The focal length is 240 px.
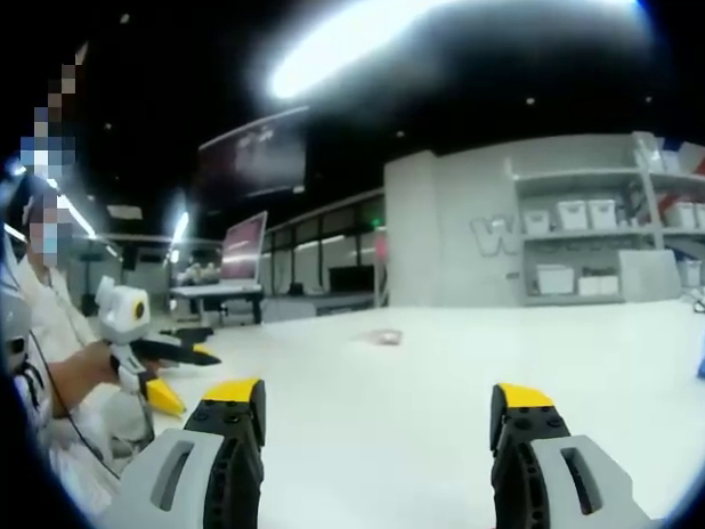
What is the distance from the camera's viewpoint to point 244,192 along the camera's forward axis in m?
0.780

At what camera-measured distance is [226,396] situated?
86 millimetres

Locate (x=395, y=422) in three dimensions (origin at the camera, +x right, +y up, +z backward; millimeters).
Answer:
(38, -151, -194)

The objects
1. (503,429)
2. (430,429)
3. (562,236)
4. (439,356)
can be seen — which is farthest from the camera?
(562,236)

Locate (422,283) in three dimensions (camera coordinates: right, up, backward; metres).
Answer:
(0.839, -0.224, -2.810)

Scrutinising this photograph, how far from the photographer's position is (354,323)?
0.851 metres

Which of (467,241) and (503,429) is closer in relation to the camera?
(503,429)

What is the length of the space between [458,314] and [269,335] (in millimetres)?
739

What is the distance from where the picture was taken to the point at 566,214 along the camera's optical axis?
144.7cm

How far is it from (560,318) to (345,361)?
70.1cm

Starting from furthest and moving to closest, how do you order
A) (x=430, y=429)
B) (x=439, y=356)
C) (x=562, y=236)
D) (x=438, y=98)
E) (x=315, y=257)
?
(x=315, y=257) > (x=438, y=98) > (x=562, y=236) > (x=439, y=356) > (x=430, y=429)

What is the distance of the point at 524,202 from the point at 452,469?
9.284 ft

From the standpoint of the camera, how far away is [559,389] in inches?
6.96

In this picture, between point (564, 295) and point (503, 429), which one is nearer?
point (503, 429)

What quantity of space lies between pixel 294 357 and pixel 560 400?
43.2 centimetres

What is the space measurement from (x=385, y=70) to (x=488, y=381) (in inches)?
100.90

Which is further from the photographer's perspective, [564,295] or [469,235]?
[469,235]

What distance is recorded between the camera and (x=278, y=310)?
8.391ft

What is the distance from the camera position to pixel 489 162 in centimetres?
253.3

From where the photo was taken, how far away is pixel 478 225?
2613mm

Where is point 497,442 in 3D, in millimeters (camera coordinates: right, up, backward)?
(55, -69, -62)

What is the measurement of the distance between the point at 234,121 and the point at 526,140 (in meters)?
3.584

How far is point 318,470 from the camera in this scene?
0.126m
